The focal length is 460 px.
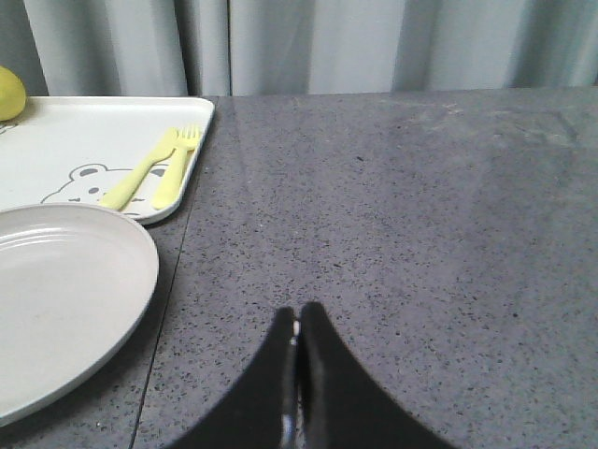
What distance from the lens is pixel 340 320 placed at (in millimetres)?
311

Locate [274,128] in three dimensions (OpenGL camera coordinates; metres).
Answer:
(-0.027, 0.104, -0.562)

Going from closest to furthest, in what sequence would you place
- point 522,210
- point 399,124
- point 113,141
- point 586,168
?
point 522,210, point 586,168, point 113,141, point 399,124

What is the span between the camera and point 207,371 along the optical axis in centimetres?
27.9

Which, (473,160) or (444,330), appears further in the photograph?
(473,160)

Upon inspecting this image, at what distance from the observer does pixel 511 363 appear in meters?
0.284

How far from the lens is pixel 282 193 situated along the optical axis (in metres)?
0.442

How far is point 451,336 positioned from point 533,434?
7.0 centimetres

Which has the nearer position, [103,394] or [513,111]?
[103,394]

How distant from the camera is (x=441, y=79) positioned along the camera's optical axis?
680 millimetres

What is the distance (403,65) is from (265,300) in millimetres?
457

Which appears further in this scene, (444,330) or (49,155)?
(49,155)

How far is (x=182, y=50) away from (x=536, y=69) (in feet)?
1.681

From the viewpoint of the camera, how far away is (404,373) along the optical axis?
10.93 inches

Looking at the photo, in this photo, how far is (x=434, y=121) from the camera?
57.8cm

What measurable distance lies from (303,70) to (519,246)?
1.332 ft

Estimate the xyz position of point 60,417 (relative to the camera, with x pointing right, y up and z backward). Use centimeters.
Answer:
(-13.0, -11.3, -25.6)

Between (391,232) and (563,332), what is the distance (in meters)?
0.142

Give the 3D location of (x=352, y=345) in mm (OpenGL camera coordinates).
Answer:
(36, -84, -294)

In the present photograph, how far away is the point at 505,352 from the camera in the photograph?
0.290 metres

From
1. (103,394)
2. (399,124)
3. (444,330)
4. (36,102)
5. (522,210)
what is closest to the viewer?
(103,394)

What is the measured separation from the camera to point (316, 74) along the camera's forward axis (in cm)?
66.4

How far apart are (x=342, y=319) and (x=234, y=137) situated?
0.300 meters
